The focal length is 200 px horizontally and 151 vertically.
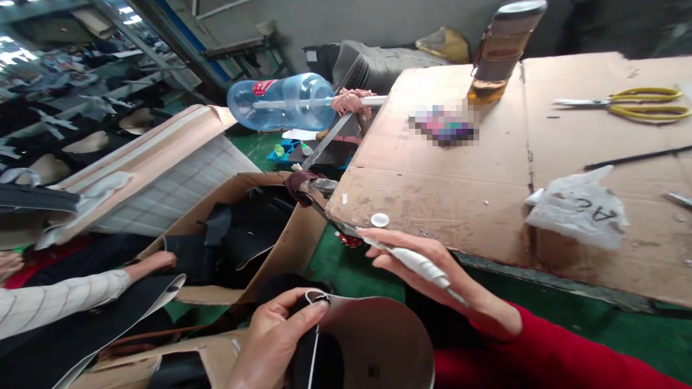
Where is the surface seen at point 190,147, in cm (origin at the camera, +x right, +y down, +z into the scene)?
(-72.5, -29.4, 91.4)

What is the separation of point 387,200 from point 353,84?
799mm

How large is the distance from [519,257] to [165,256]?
95.5 cm

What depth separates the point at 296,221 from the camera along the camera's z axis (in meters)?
0.780

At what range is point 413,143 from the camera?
1.478 feet

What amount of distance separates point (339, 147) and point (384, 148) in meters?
0.840

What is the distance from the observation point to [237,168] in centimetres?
112.6

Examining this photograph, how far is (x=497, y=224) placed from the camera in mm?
321

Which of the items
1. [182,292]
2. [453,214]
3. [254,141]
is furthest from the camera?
[254,141]

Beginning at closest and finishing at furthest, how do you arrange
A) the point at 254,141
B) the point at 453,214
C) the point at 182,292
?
the point at 453,214 < the point at 182,292 < the point at 254,141

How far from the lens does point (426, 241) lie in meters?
0.242

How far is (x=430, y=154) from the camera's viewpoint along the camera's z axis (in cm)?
42.3

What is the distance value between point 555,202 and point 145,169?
1.308 meters

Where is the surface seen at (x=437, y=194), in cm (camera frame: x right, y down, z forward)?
(17.0, -0.2, 37.0)

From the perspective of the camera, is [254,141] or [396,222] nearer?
[396,222]

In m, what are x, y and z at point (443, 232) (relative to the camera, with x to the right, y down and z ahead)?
(0.159, 0.080, 0.333)

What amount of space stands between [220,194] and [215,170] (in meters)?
0.190

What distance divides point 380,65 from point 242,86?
0.587 meters

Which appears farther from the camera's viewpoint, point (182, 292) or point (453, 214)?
point (182, 292)

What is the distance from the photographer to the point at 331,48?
1306 mm

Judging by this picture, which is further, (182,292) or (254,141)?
(254,141)

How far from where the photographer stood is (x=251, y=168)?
1202mm

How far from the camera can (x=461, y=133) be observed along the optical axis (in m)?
0.430
